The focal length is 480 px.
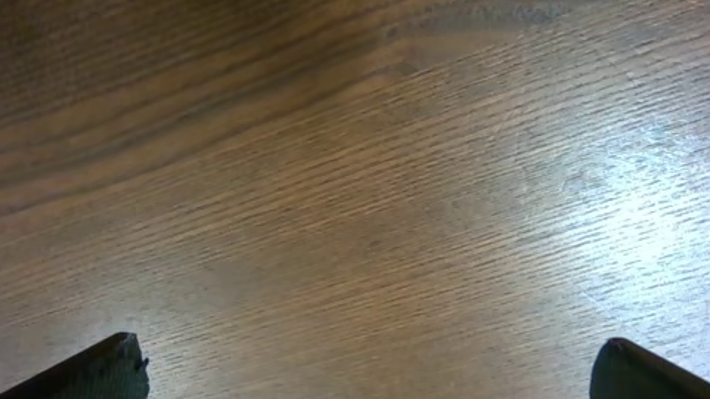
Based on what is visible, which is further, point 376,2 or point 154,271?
point 154,271

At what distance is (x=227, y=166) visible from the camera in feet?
0.539

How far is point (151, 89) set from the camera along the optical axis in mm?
154

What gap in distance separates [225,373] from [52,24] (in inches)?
5.72

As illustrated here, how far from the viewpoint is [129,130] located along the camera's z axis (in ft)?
0.525

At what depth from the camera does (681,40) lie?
0.141 metres

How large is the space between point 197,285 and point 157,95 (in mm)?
74

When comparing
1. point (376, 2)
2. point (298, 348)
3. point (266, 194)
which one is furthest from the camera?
point (298, 348)

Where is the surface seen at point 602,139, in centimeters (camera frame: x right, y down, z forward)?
(8.2, -2.0, 15.5)

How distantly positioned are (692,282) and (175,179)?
0.641 feet

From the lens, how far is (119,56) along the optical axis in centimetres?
14.9

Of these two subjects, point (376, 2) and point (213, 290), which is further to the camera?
point (213, 290)

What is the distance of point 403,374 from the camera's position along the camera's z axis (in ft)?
0.668

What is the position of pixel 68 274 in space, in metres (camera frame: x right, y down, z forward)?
(-0.109, 0.028, 0.186)

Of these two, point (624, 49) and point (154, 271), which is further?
point (154, 271)

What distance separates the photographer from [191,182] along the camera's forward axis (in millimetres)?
167

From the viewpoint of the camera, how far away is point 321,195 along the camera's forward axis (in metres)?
0.168

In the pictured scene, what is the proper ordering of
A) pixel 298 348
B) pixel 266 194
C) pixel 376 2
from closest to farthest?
1. pixel 376 2
2. pixel 266 194
3. pixel 298 348

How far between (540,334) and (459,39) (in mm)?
122

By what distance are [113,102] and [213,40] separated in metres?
0.040

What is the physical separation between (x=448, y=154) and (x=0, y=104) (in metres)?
0.148

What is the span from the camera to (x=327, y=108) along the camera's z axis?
0.506 feet

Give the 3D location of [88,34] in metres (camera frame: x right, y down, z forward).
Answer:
(-0.082, -0.051, 0.147)
